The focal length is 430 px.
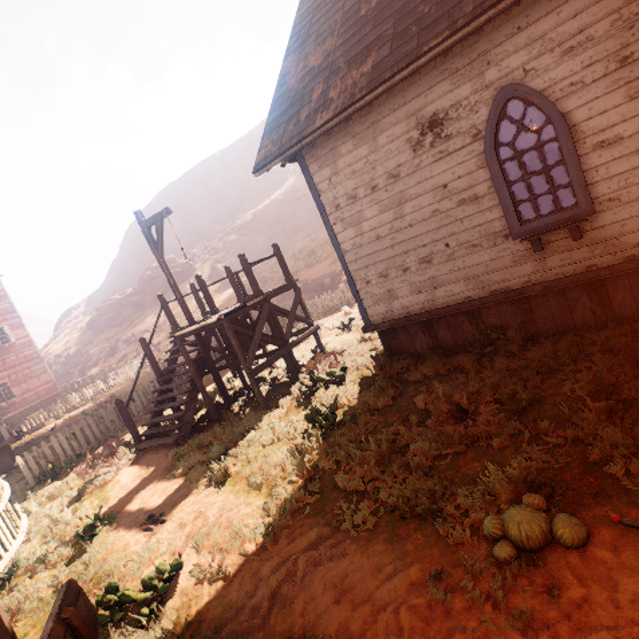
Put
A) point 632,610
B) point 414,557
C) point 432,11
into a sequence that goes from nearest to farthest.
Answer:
point 632,610 → point 414,557 → point 432,11

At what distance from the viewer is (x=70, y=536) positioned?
7435mm

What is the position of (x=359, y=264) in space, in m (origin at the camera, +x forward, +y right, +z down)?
(9.02, 0.84, -1.15)

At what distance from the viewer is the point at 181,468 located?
319 inches

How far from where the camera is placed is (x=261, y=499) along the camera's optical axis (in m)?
6.04

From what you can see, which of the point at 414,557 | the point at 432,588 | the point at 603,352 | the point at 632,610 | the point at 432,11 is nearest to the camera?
the point at 632,610

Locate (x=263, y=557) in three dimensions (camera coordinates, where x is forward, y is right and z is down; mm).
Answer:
(4727, -626, 2652)

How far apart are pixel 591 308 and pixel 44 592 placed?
30.1 ft

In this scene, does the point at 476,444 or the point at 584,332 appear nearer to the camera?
the point at 476,444

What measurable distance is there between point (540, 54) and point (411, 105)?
1973 millimetres

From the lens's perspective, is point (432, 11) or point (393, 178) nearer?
point (432, 11)

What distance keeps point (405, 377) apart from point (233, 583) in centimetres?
492

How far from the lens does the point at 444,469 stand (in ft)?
16.2

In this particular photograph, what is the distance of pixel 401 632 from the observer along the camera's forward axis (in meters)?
3.21

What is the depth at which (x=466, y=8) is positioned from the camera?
240 inches

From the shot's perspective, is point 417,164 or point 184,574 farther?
point 417,164

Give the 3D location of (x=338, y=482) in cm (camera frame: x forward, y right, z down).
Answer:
(542, 24, 208)

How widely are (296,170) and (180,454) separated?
62.5m

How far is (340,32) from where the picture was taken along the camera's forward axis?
8899 mm

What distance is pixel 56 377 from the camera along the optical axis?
1913 inches

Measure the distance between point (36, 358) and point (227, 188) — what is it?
45.1 m

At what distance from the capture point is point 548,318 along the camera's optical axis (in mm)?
7339

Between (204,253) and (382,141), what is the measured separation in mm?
54882
